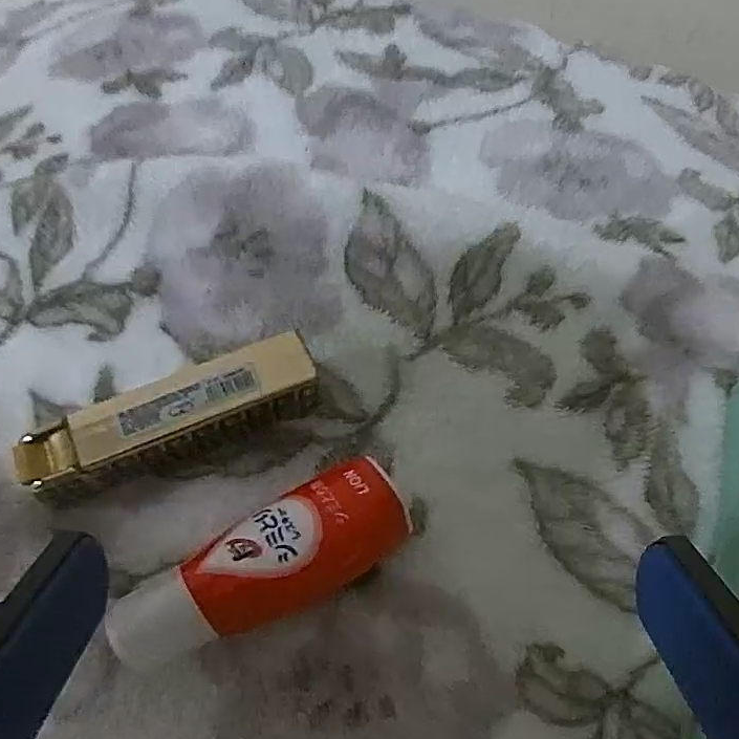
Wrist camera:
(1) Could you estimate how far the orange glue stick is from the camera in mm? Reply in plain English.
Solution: It's roughly 136 millimeters from the lens.
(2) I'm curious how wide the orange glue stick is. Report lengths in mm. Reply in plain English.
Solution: roughly 23 millimeters
